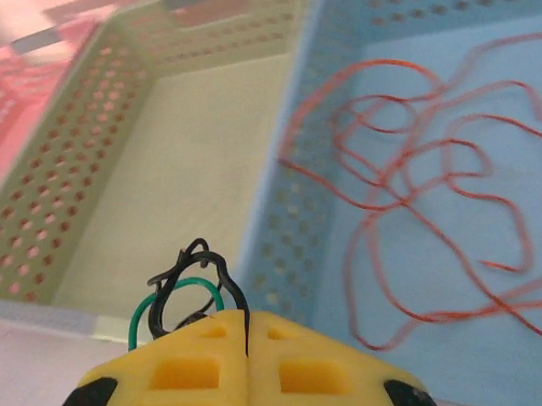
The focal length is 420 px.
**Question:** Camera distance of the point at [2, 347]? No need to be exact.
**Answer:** roughly 317 mm

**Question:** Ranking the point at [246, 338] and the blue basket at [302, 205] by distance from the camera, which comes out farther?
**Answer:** the blue basket at [302, 205]

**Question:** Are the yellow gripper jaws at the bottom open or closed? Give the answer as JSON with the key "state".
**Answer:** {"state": "closed"}

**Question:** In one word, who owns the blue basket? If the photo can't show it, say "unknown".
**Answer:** Unknown

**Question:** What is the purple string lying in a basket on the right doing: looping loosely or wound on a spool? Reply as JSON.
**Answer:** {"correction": "the string is red, not purple", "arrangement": "looping loosely"}

